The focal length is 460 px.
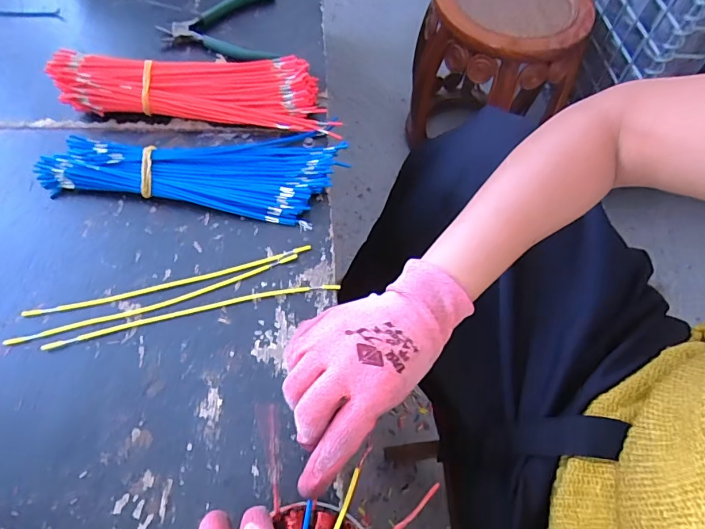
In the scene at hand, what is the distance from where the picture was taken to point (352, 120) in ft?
3.956

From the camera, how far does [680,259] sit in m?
1.028

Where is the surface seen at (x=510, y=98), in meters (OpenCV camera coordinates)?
(0.319, -0.336, 0.923)

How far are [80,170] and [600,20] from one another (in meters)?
0.984

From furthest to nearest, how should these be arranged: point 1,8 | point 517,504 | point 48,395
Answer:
point 1,8 > point 517,504 > point 48,395

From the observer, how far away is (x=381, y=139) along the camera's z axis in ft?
3.912

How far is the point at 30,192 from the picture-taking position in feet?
1.347

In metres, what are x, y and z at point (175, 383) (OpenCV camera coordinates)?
(-0.132, 0.089, 0.340)

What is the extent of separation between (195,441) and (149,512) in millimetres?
49

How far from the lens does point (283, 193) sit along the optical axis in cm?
40.9

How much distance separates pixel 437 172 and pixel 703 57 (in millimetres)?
619

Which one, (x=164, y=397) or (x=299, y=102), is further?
(x=299, y=102)

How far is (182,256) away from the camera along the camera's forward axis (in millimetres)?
390

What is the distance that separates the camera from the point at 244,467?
31.5 cm

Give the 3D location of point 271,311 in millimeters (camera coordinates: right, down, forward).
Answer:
(-65, 38, 368)

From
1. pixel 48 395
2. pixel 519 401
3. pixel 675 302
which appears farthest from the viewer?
pixel 675 302

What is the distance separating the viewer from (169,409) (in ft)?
1.087

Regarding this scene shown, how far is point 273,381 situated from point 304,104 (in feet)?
0.902

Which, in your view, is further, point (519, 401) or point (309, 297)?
point (519, 401)

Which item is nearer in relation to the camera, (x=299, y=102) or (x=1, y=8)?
(x=299, y=102)

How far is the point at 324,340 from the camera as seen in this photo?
0.278 m

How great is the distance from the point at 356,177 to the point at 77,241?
801 mm

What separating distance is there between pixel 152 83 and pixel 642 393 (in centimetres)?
52.3
